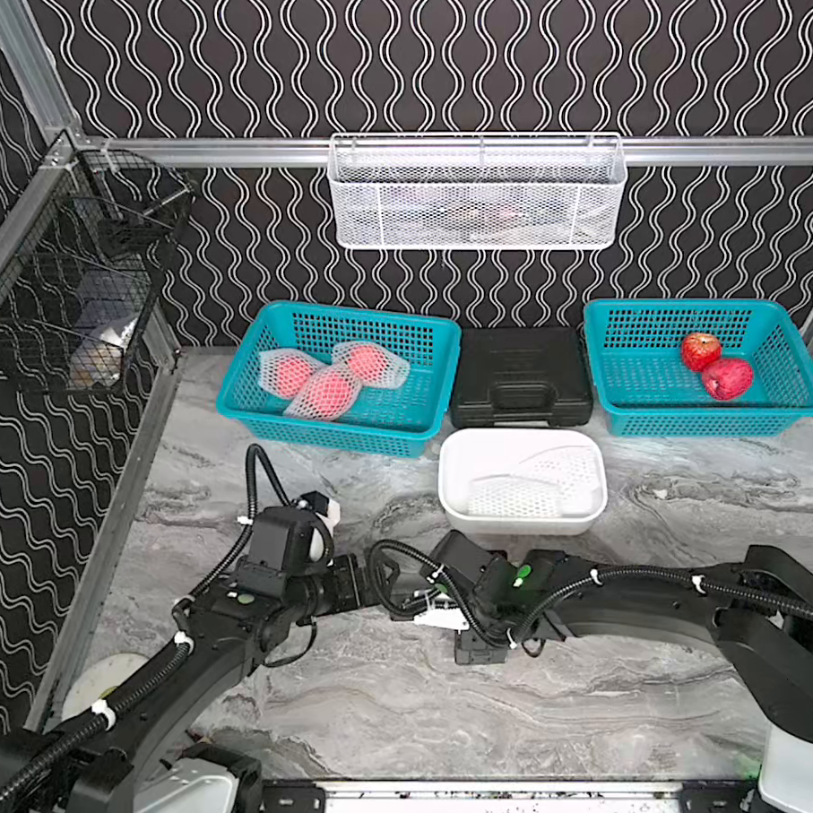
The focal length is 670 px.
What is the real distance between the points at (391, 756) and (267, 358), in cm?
64.0
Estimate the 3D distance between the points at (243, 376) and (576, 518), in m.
0.57
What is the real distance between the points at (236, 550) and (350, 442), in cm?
38.0
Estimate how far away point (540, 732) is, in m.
0.83
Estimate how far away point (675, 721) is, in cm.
83.4
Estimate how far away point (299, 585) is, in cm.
72.8
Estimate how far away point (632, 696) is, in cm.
85.2
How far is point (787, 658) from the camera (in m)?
0.47
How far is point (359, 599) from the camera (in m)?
0.77
